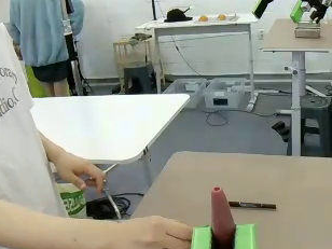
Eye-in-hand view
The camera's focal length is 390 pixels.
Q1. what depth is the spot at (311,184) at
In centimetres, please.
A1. Roughly 91.9 centimetres from the viewpoint.

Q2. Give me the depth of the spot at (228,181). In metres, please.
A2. It's roughly 0.996 metres from the lens.

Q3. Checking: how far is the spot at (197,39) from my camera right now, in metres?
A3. That's 4.417 metres.

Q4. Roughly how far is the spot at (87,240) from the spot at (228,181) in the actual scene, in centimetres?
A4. They're about 51.6 centimetres apart.

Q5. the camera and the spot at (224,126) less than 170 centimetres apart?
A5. no

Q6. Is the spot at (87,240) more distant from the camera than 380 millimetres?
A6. yes

